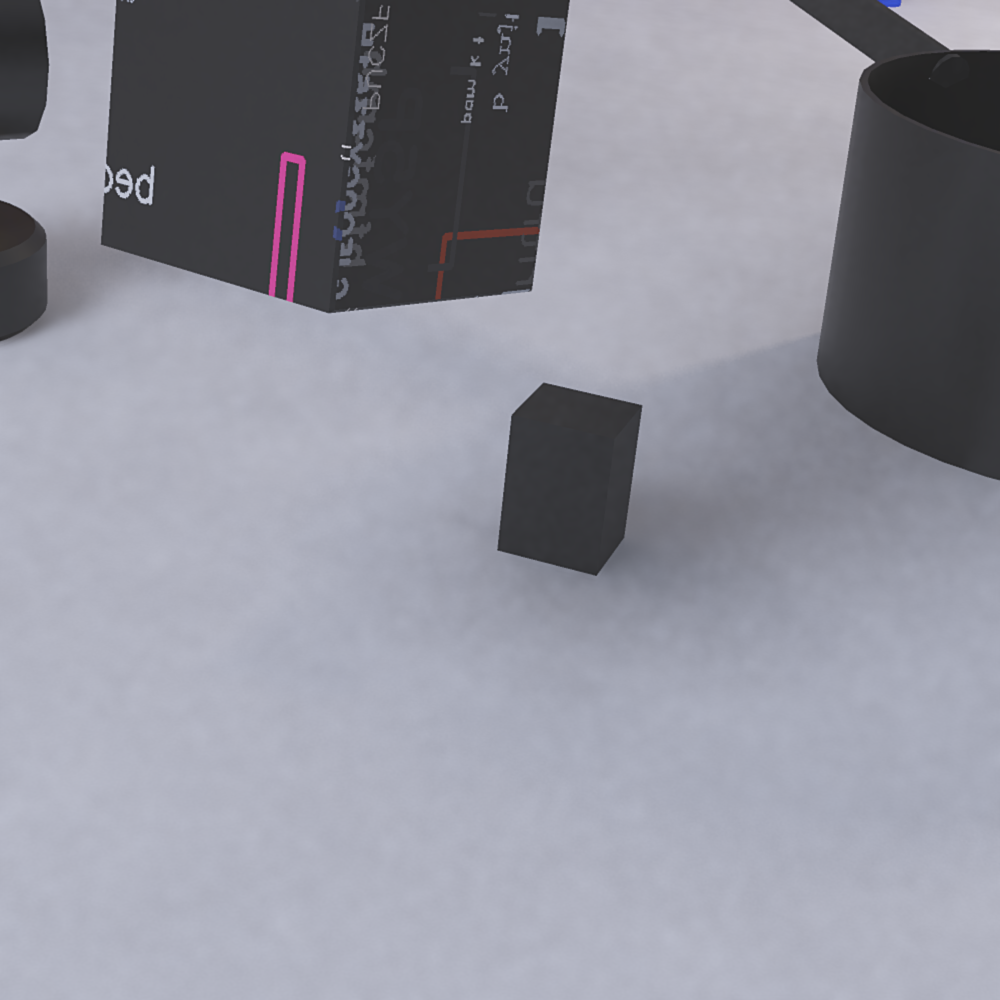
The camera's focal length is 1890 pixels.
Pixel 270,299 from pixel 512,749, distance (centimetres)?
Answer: 33.0
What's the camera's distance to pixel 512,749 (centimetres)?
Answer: 49.4
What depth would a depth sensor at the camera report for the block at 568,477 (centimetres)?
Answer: 57.4
